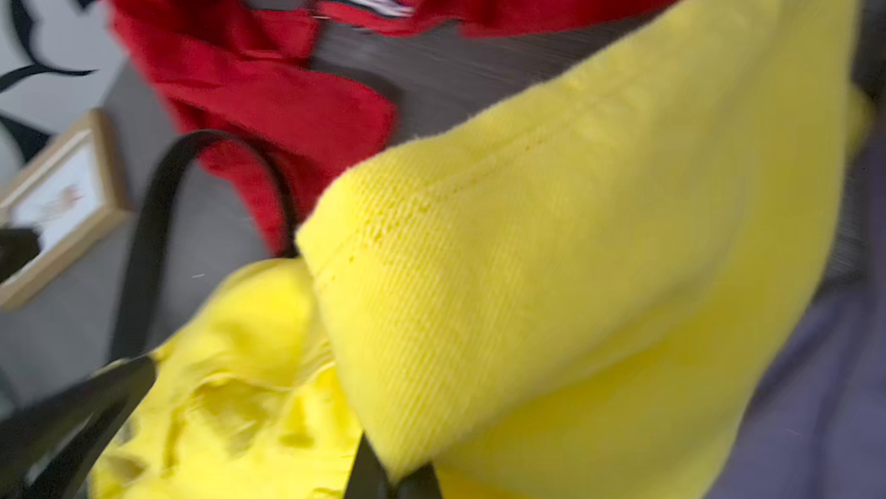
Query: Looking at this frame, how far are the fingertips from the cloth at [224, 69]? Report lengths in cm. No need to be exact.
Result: around 40 centimeters
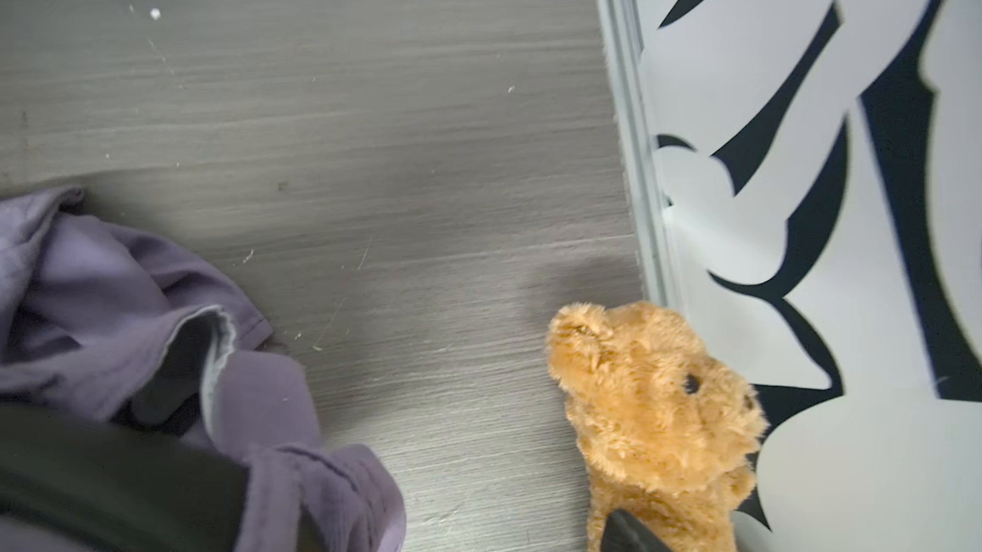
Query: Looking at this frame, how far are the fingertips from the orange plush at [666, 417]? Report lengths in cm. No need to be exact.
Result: around 18 centimeters
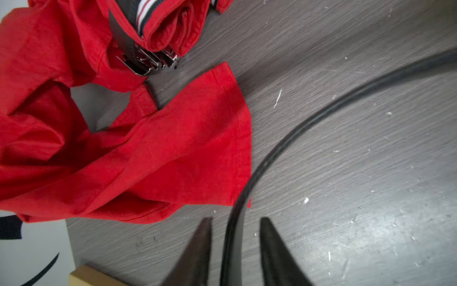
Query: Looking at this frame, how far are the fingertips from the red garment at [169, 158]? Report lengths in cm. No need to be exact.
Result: around 12 centimeters
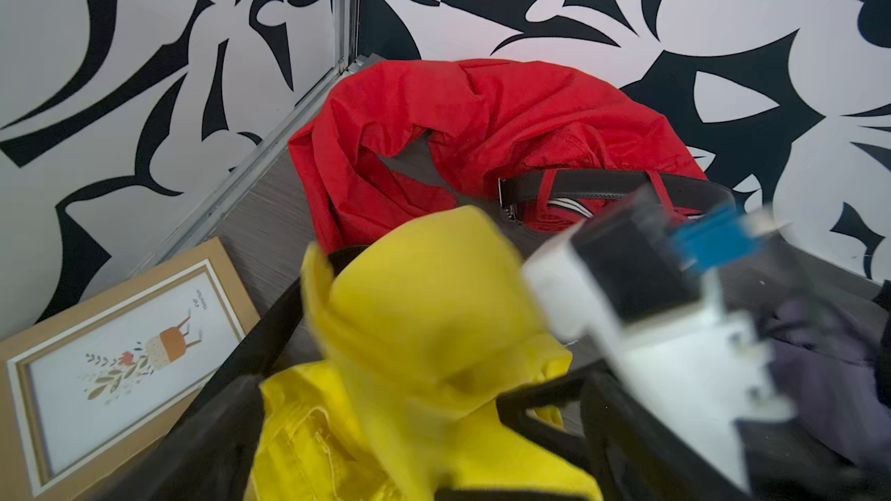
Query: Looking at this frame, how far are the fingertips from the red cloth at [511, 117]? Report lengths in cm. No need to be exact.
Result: around 43 centimeters
